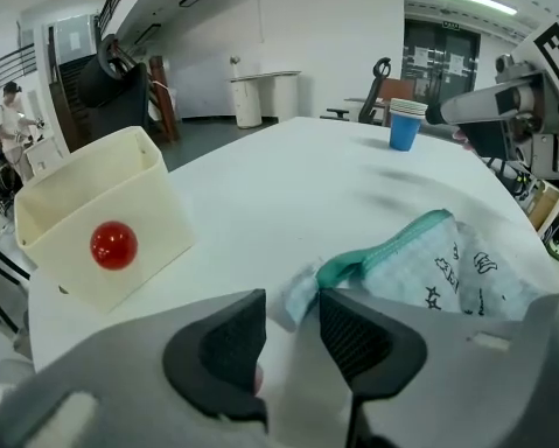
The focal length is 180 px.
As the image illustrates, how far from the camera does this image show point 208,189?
0.234 meters

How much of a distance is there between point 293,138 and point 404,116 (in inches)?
9.64

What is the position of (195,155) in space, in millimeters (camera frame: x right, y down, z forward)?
(-972, -763, 1819)

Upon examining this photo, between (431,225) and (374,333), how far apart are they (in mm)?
124

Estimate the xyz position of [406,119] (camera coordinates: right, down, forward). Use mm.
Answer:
(250, -200, 259)

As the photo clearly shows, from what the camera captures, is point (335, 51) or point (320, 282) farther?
point (335, 51)

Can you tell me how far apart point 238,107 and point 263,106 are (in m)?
0.488

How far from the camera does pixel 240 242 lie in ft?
0.531

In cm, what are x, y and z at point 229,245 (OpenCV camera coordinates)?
(-4.6, 2.0, 16.0)

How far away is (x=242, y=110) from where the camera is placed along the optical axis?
2.262 m

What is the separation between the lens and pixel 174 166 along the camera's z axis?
1.666 metres

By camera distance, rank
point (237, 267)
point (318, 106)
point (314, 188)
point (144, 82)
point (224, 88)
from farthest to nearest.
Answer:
point (224, 88)
point (318, 106)
point (144, 82)
point (314, 188)
point (237, 267)

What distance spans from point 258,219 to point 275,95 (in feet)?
8.168

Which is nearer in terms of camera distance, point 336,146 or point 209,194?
point 209,194

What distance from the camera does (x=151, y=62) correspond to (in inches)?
59.88

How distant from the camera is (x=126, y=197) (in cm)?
9.3

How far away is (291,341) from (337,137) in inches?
16.48

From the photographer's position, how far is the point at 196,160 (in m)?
0.318

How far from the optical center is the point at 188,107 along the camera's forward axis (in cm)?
338.3

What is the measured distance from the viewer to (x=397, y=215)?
16.9 cm

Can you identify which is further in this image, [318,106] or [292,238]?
[318,106]

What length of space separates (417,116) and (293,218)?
320mm

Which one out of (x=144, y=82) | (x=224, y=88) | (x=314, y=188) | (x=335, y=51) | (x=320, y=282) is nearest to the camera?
(x=320, y=282)
